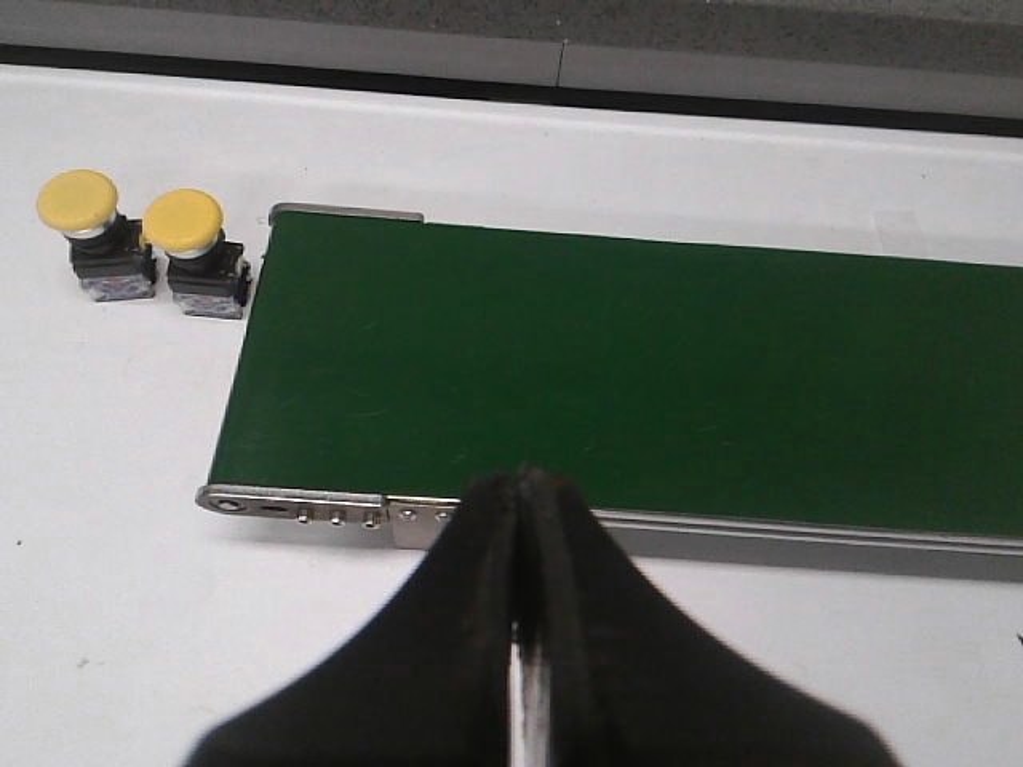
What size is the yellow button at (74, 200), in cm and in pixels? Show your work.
Real size ≈ 3.8 cm
Endpoints: (37, 200), (117, 200)
Size in pixels = 117 − 37 = 80 px
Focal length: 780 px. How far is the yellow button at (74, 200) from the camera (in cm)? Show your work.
Distance from the camera = focal length × real size / size in pixels = 780 × 3.8 / 80 = 37.0 cm
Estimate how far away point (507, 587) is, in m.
0.095
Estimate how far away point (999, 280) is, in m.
0.432
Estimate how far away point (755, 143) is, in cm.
56.2
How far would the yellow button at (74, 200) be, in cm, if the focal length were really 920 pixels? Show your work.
Distance from the camera = focal length × real size / size in pixels = 920 × 3.8 / 80 = 43.7 cm
